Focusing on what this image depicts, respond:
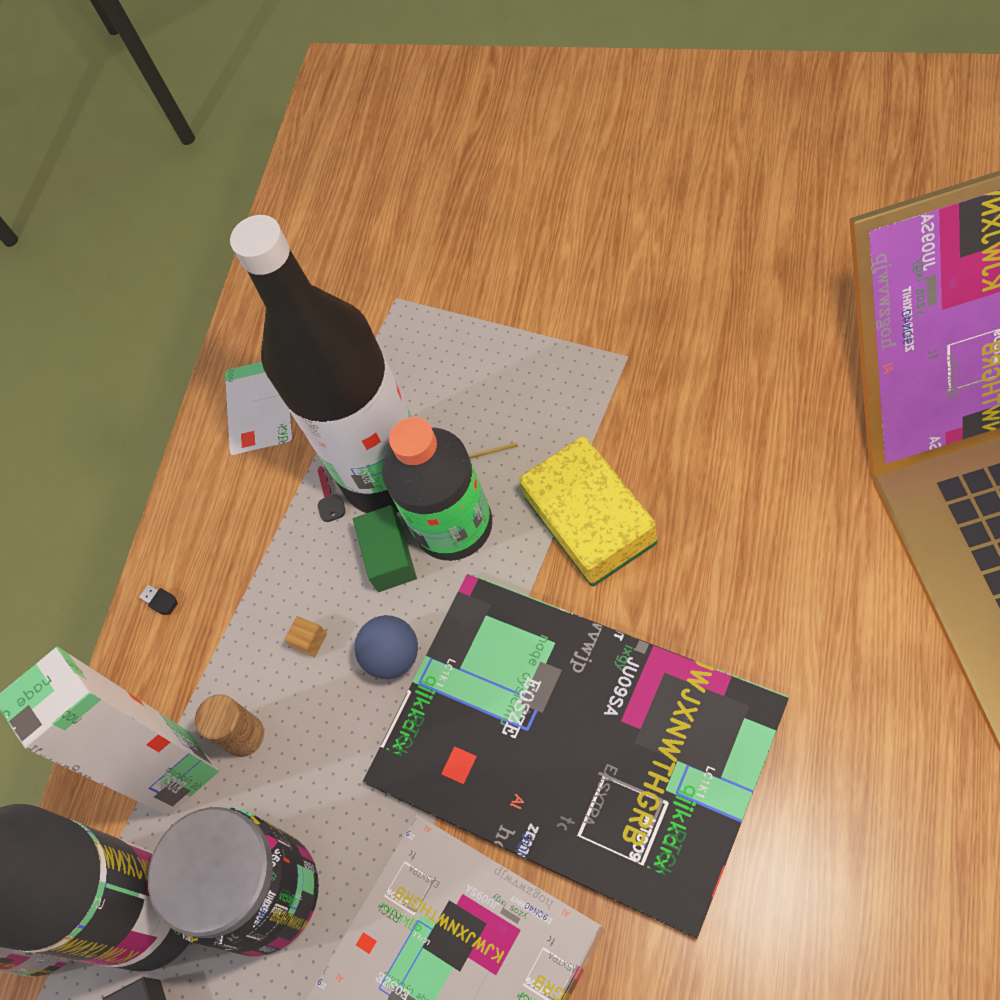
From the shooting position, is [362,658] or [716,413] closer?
[362,658]

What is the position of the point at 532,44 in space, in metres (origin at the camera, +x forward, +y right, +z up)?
(2.181, 0.061, 0.849)

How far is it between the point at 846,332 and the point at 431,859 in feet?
1.687

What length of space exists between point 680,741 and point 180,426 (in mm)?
498

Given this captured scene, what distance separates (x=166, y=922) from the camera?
0.712m

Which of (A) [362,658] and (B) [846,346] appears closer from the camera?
(A) [362,658]

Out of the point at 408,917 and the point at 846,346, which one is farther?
the point at 846,346

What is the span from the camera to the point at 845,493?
87.0 centimetres

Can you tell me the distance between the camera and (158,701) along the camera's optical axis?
890mm

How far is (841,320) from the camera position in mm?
935

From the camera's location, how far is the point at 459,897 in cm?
76.3

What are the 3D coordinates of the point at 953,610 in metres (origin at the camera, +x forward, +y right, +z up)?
(0.806, 0.312, -0.076)

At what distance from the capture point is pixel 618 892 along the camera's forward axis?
2.507 ft

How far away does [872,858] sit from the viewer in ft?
2.483

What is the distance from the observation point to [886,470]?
85.8 cm

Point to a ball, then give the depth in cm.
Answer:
(386, 647), 82.9 cm

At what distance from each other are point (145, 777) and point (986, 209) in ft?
2.170

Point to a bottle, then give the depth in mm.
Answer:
(436, 490), 807 mm

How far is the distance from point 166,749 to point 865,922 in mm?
467
